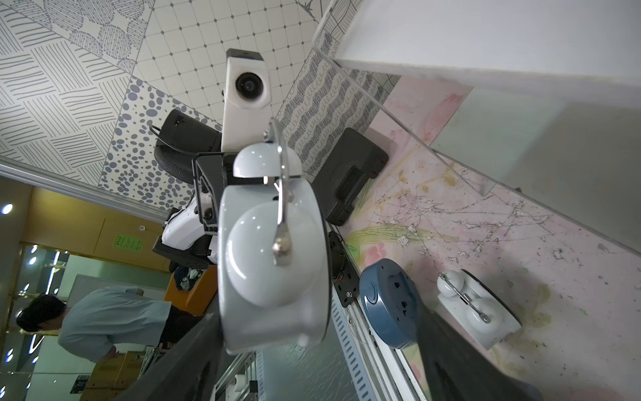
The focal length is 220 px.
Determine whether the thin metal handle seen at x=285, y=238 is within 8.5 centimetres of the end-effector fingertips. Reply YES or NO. YES
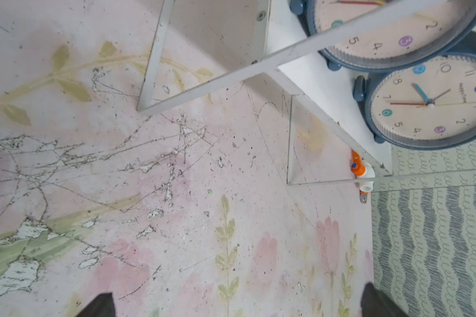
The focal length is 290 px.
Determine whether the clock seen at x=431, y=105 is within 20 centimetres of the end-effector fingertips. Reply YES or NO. NO
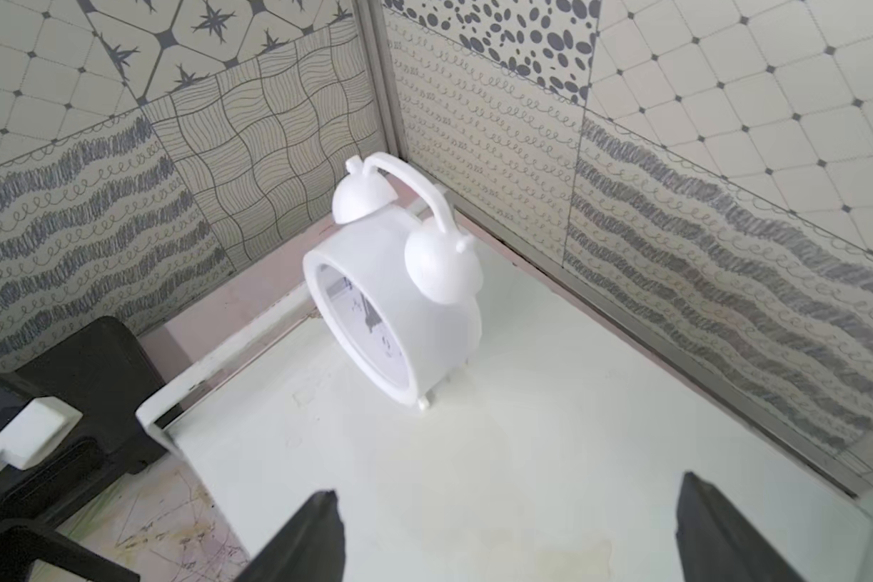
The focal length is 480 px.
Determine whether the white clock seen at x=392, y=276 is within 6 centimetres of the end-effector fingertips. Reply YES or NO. NO
